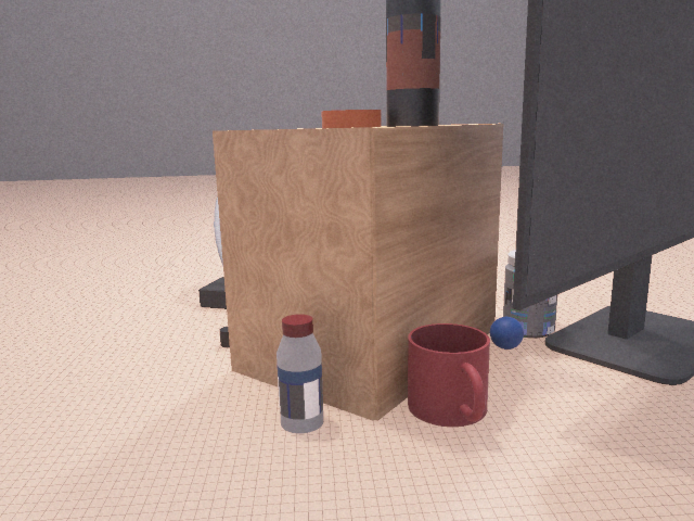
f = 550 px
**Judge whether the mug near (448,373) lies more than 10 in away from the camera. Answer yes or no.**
yes

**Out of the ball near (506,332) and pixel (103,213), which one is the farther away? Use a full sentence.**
From the camera's viewpoint, the farther of the ball near (506,332) and pixel (103,213) is pixel (103,213).

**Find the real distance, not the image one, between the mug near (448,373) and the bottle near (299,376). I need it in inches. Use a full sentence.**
The 3D distance between the mug near (448,373) and the bottle near (299,376) comes to 5.6 in.

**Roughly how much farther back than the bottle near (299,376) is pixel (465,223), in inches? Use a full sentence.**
The extra depth of pixel (465,223) over the bottle near (299,376) is 5.7 in.

